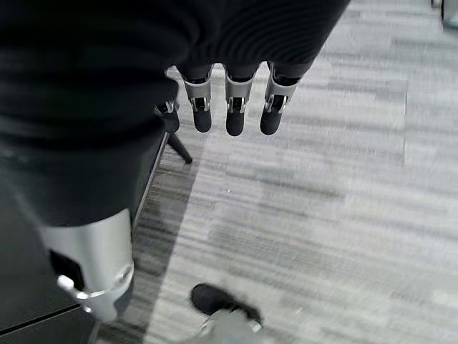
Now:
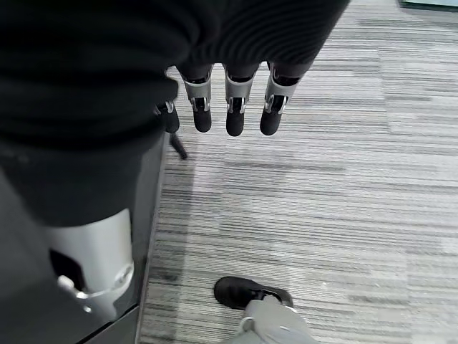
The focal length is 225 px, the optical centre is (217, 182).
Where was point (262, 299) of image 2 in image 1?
[231, 311]
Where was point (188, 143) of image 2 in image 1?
[194, 149]
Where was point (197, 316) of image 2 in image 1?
[172, 315]
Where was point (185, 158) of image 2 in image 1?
[189, 162]
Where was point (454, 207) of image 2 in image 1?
out of view
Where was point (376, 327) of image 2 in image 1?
out of view
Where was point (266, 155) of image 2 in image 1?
[266, 170]
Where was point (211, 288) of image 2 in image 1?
[189, 291]
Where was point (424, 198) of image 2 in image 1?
[426, 243]
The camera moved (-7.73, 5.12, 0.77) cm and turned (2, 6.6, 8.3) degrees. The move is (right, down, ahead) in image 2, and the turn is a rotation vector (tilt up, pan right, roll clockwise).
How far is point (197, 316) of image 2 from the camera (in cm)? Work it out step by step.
Same point in image 1: (172, 315)
Lens distortion: small
Without the rotation = (172, 315) rotated by (-2, -6.6, -8.3) degrees = (165, 337)
Shift in x = 165 - 197 = -32 px
Pixels from centre = 165 - 217 = -52 px
Depth = (focal length * move right - pixels from centre * move ahead) / shift = (225 * (-7.73) - (-52) * 0.77) / (-32) = (-1739.25 - (-40.04)) / (-32) = -1699.21 / (-32) = 53.1 cm
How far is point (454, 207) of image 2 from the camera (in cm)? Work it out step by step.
Same point in image 1: out of view, so can't triangulate
Depth by eye ~ 54.5 cm
